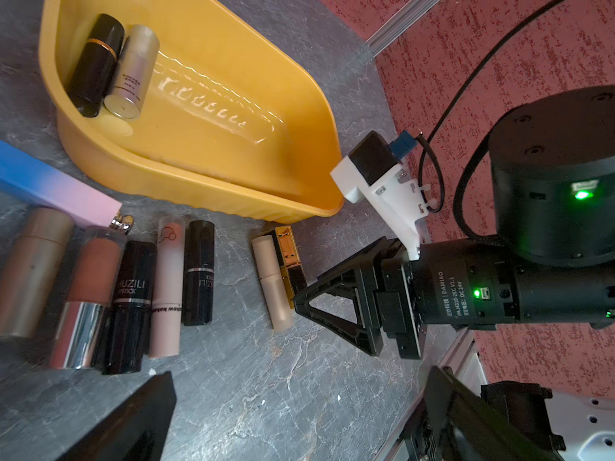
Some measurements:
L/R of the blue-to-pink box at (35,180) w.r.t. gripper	left
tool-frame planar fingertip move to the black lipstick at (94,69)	left 0.143m and up 0.101m
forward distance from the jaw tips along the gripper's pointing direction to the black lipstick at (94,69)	0.151m
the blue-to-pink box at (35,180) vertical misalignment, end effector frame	up 0.046m
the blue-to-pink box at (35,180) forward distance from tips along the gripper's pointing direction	0.083m
